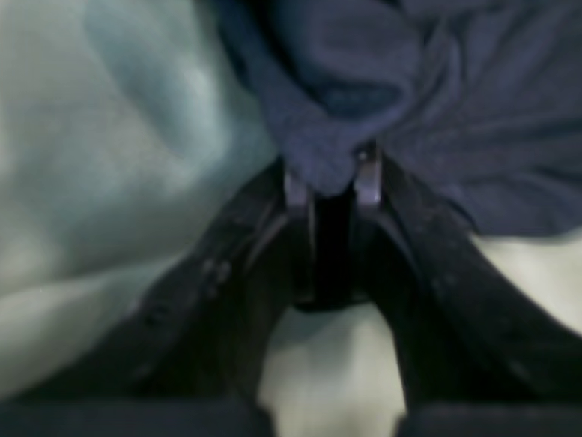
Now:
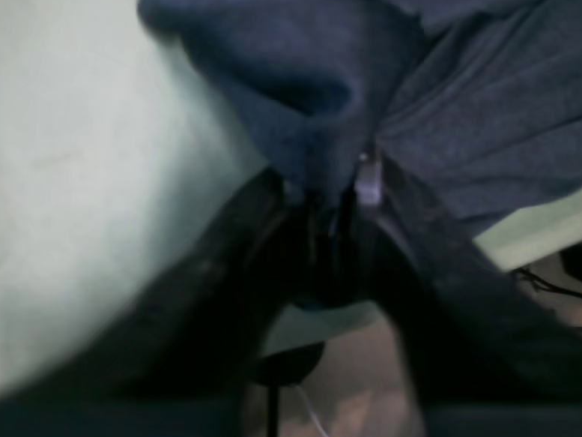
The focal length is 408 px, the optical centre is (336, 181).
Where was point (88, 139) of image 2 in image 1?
out of view
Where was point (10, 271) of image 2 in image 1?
out of view
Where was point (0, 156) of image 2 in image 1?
out of view
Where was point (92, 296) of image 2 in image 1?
out of view
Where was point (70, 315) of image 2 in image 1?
out of view
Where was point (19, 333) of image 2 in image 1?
out of view
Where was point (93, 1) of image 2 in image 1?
out of view
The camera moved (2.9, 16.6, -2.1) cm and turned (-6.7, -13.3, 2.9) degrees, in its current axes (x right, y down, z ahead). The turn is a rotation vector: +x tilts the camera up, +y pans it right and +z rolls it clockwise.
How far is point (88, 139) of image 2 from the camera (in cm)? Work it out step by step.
Match in image 1: out of view, so can't triangulate
Depth ≈ 16.3 cm
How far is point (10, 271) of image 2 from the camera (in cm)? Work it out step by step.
Match in image 1: out of view, so can't triangulate
Depth ≈ 16.9 cm
